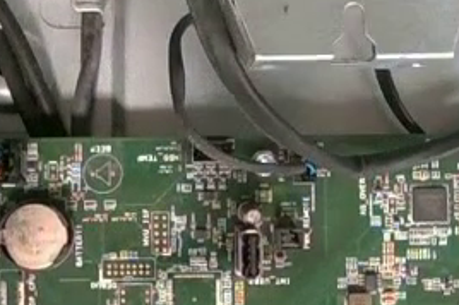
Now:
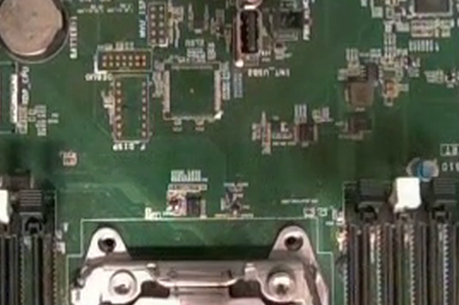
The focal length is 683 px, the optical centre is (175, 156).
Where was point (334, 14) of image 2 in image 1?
[334, 223]
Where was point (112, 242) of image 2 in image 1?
out of view
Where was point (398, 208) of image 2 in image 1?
out of view
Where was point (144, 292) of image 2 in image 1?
out of view
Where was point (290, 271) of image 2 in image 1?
out of view
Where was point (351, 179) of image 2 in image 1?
out of view
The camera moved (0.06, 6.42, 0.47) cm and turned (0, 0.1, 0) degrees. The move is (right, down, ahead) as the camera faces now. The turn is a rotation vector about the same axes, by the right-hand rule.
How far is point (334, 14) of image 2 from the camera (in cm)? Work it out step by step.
In image 1: (334, 223)
Lens distortion: small
Without the rotation = (334, 223) rotated by (0, -0.1, 0) degrees = (333, 223)
Disparity in y = 223 − 14 = 209 px
Pixels from centre = 223 − 156 = 67 px
Depth = (focal length × move down − pixels from centre × move ahead) / disparity = (683 × 6.42 − 67 × 0.47) / 209 = (4384.86 − 31.49) / 209 = 4353.37 / 209 = 20.8 cm
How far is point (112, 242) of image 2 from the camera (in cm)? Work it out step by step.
In image 1: out of view, so can't triangulate
Estimated depth ≈ 20.7 cm
